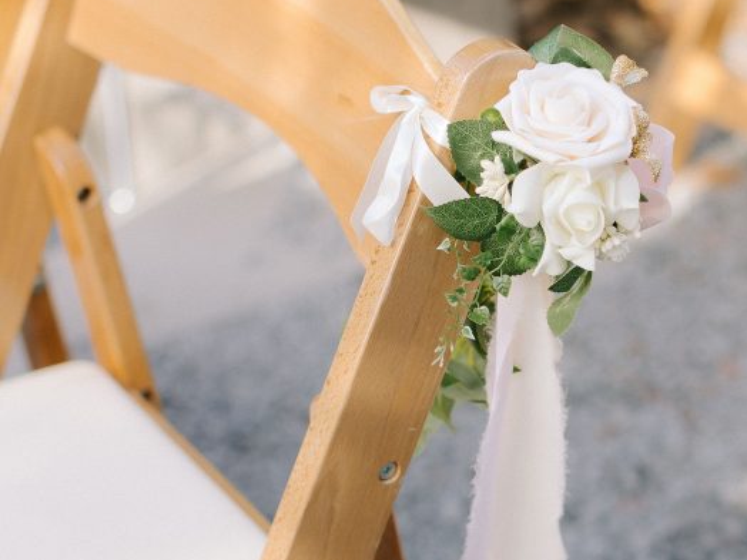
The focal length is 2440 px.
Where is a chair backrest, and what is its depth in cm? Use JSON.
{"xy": [248, 20], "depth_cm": 160.7}
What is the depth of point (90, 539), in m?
1.695
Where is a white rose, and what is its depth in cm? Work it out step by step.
Pixel: (566, 116)
Edges: (498, 101), (633, 131)
Size in pixels = sqrt((633 - 498)^2 + (131 - 101)^2) = 138 px
Physical size: about 7.9 cm
Depth = focal length * physical size / size in pixels = 2440 * 7.9 / 138 = 139.7 cm
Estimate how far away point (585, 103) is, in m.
1.398
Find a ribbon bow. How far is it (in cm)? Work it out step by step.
Pixel: (404, 163)
Edges: (382, 241), (418, 91)
Size in pixels = sqrt((418 - 382)^2 + (241 - 91)^2) = 154 px
Physical size: about 9.0 cm
Depth = focal length * physical size / size in pixels = 2440 * 9.0 / 154 = 142.6 cm
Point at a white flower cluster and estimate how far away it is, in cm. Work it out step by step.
Pixel: (579, 163)
Edges: (553, 64), (603, 258)
Size in pixels = sqrt((603 - 553)^2 + (258 - 64)^2) = 200 px
Physical size: about 11.5 cm
Depth = focal length * physical size / size in pixels = 2440 * 11.5 / 200 = 140.3 cm
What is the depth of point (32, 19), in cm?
179.1
